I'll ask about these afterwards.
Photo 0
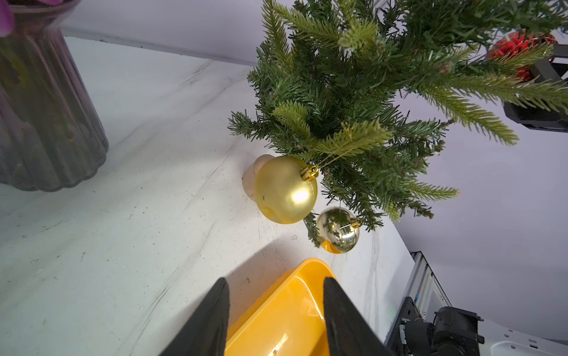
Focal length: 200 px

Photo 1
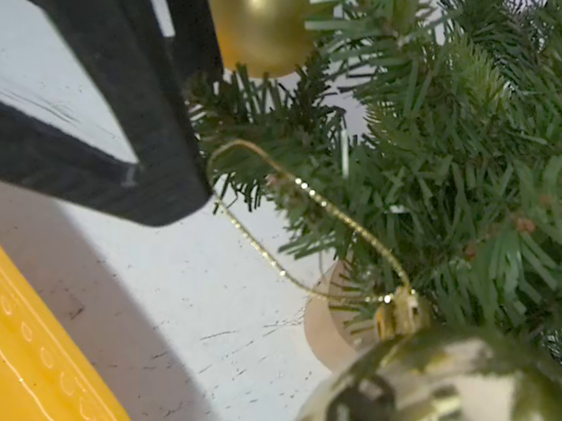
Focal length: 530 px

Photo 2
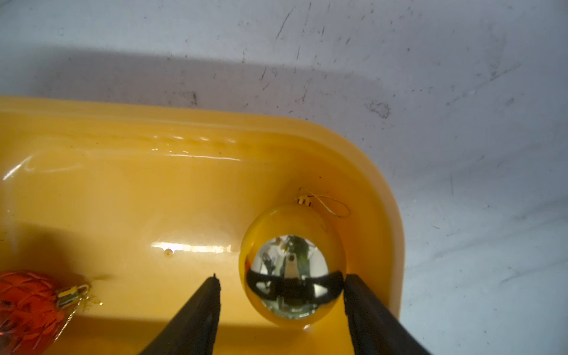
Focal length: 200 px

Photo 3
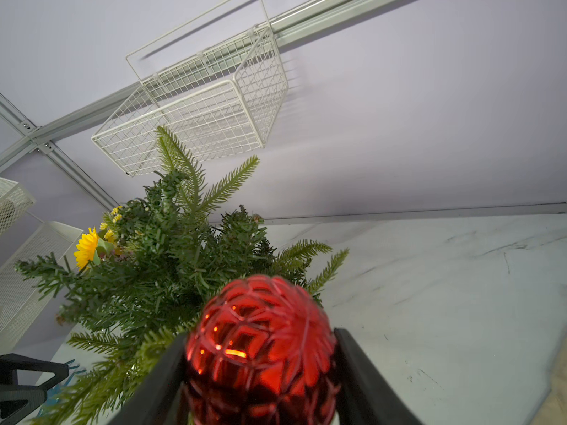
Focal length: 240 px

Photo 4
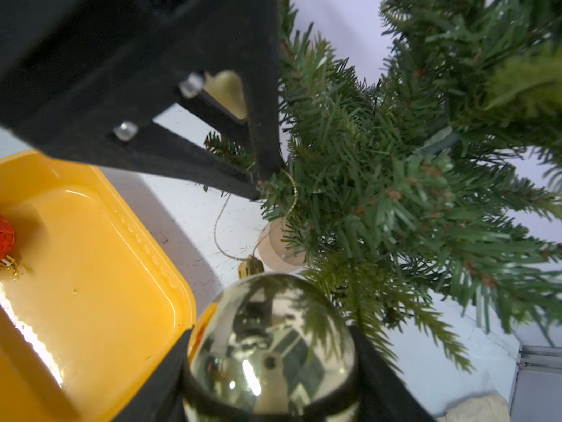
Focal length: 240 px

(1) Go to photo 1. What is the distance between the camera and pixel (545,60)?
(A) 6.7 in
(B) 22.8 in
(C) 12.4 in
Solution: (A) 6.7 in
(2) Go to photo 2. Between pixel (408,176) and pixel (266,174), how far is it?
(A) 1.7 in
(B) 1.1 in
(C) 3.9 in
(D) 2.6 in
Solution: (C) 3.9 in
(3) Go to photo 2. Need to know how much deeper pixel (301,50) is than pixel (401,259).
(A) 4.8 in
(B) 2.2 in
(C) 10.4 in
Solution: (B) 2.2 in
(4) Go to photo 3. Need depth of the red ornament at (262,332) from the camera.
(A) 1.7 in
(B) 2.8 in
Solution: (B) 2.8 in
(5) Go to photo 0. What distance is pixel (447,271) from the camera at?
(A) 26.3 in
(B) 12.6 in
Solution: (A) 26.3 in
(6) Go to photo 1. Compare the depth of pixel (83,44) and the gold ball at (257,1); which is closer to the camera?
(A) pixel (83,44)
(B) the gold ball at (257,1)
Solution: (A) pixel (83,44)
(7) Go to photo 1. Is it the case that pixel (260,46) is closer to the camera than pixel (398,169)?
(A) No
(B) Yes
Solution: (A) No
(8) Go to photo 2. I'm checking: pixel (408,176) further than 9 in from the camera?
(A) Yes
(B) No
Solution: (B) No
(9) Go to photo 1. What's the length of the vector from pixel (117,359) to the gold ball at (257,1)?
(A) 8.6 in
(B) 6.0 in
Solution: (A) 8.6 in
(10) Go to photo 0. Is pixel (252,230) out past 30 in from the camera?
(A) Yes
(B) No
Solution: (B) No
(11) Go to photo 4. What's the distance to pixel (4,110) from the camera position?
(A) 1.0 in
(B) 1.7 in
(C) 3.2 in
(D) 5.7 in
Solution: (B) 1.7 in
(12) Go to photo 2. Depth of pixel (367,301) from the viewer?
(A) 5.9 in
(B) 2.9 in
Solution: (B) 2.9 in
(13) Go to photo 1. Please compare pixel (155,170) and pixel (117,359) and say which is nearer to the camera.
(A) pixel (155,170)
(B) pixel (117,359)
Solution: (A) pixel (155,170)
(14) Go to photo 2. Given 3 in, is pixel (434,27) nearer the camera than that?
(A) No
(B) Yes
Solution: (A) No
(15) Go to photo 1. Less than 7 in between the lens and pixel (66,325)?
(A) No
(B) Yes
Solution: (A) No
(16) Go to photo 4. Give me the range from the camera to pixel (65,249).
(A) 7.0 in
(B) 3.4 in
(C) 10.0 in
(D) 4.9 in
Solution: (C) 10.0 in
